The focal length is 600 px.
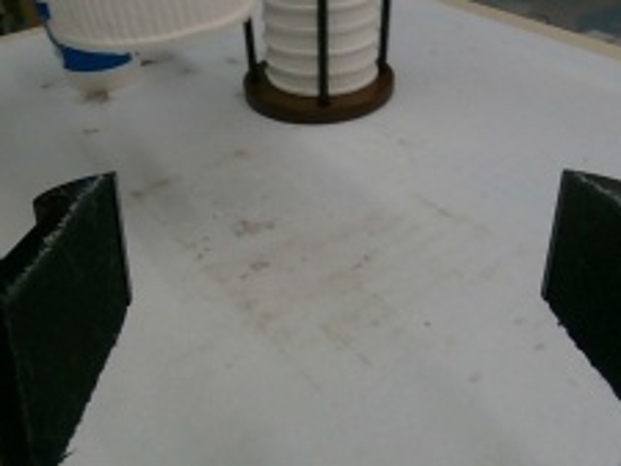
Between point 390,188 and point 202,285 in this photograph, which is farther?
point 390,188

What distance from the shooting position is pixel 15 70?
1.613ft

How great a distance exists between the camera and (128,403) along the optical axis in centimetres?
22.4

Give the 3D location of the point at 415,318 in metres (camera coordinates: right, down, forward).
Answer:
(0.044, 0.036, 0.255)

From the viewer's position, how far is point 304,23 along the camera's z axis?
0.373 metres

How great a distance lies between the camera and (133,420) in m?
0.218

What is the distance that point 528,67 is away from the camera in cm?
45.5

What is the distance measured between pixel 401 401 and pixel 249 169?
0.590 feet

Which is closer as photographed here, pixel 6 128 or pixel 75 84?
pixel 6 128

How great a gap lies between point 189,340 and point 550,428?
14.2 centimetres

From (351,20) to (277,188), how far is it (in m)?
0.125

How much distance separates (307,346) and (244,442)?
50 millimetres

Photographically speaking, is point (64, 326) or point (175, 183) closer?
point (64, 326)

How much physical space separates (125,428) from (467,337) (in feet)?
0.453

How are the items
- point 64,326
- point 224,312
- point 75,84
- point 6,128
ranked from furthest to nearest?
point 75,84 > point 6,128 > point 224,312 > point 64,326

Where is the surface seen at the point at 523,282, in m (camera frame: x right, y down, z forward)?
(0.094, 0.022, 0.270)

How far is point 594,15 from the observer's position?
2516 mm

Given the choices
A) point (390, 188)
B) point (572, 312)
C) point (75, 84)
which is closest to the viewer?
point (572, 312)

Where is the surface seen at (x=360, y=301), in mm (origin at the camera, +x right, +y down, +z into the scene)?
(21, 30, 264)

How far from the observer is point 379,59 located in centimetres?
43.0

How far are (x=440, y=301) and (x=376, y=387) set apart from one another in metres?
0.055

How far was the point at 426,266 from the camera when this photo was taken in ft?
0.923

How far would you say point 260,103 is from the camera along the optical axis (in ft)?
1.329
